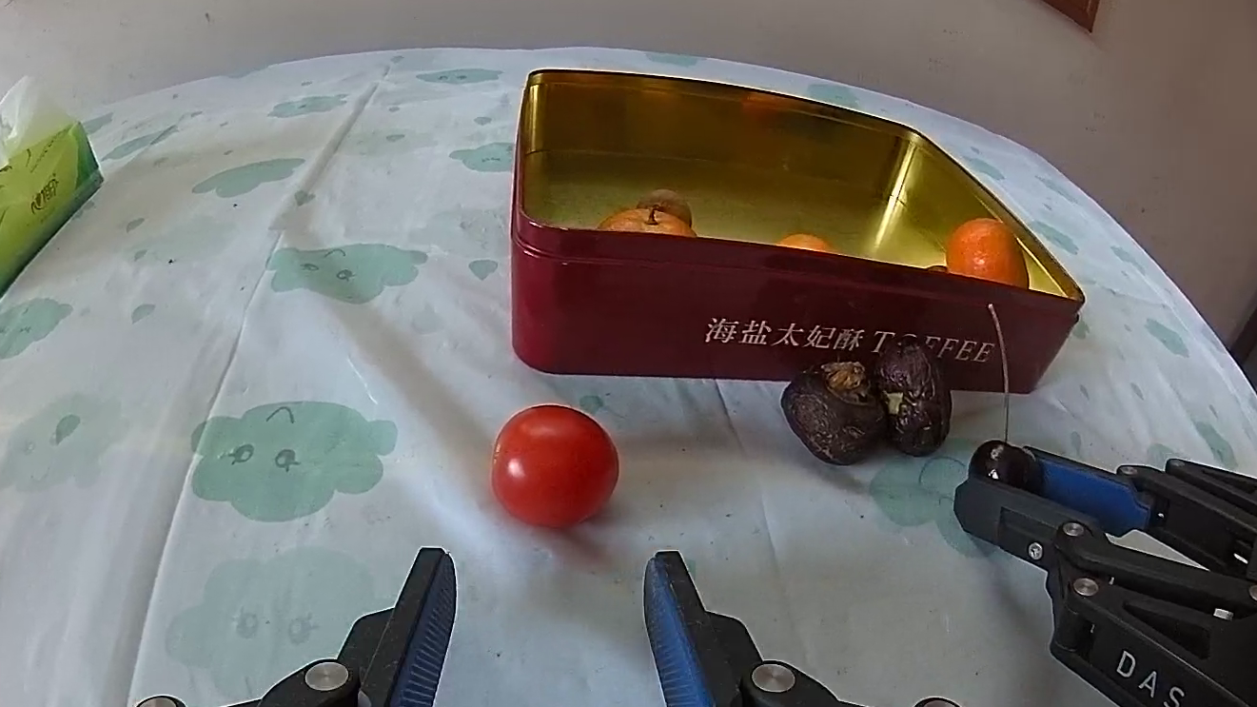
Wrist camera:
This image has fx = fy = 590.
Prompt: Looking from the camera, on which side of the small brown fruit at [831, 406] would you find the red cherry tomato at [551, 461], left or right?
Response: left

Prompt: To set a cup down right next to the small brown fruit at [831, 406], which side of the image should it go on, right or left?
Response: right

